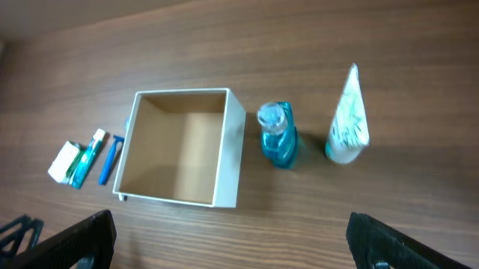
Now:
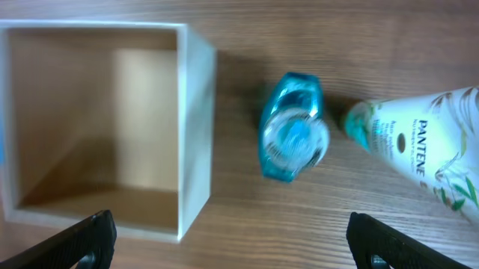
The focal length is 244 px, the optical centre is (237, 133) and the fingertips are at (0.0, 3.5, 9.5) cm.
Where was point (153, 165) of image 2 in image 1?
[199, 183]
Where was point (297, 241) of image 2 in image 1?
[301, 247]
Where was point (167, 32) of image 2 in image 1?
[220, 93]
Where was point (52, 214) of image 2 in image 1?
[136, 194]
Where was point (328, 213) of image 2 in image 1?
[323, 222]
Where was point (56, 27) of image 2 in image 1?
[164, 93]
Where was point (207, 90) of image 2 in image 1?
[239, 130]
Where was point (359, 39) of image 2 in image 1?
[331, 102]
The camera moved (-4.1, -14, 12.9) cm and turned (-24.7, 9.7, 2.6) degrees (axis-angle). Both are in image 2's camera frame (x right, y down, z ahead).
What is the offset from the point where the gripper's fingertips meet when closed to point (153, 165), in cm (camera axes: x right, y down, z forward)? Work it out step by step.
In image 1: (199, 183)
Lens distortion: small
Without the rotation = (199, 183) rotated by (24.7, -9.7, -2.6) degrees = (154, 79)
Parallax in y = 79 − 165 = -86 px
Pixels from centre = 79 − 133 = -54 px
Depth = (focal length × move down − pixels from centre × move ahead) / parallax = (244 × (-14) − (-54) × 12.9) / (-86) = (-3416 − (-696.6)) / (-86) = -2719.4 / (-86) = 31.6 cm
Right of the camera = (x − centre x) × depth / focal length = (153 − 237) × 31.6 / 244 = -10.9 cm
Down from the camera = (y − centre y) × depth / focal length = (165 − 133) × 31.6 / 244 = 4.1 cm
From the fingertips = (right, down, depth) − fingertips = (-10.9, 4.1, 31.6) − (0.0, 3.5, 9.5) = (-10.9, 0.6, 22.1) cm
Is that point where the fingertips would close? no
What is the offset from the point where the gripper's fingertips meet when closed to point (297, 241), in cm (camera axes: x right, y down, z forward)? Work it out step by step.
In image 1: (301, 247)
Lens distortion: small
Without the rotation = (301, 247) rotated by (24.7, -9.7, -2.6) degrees = (256, 131)
Parallax in y = 131 − 241 = -110 px
Pixels from centre = 131 − 133 = -2 px
Depth = (focal length × move down − pixels from centre × move ahead) / parallax = (244 × (-14) − (-2) × 12.9) / (-110) = (-3416 − (-25.8)) / (-110) = -3390.2 / (-110) = 30.8 cm
Right of the camera ≈ 7.7 cm
Down from the camera ≈ 13.8 cm
From the fingertips = (right, down, depth) − fingertips = (7.7, 13.8, 30.8) − (0.0, 3.5, 9.5) = (7.7, 10.3, 21.3) cm
Is that point where the fingertips would close? no
